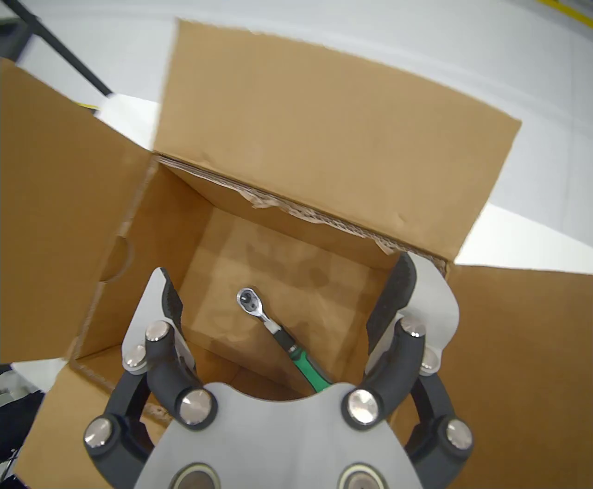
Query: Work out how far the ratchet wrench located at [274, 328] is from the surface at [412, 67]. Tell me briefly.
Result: Close to 1.448 meters.
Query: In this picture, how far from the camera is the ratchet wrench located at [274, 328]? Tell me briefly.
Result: I'd say 0.327 meters.
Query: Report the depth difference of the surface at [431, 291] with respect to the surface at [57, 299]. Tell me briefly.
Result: That's about -0.118 meters.
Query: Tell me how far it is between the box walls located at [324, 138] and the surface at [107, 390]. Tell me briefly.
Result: Around 0.307 meters, point to point.
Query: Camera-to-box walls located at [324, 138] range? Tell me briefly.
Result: Roughly 0.184 meters from the viewpoint.
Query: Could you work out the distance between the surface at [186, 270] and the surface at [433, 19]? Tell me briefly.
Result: They're about 1.799 meters apart.
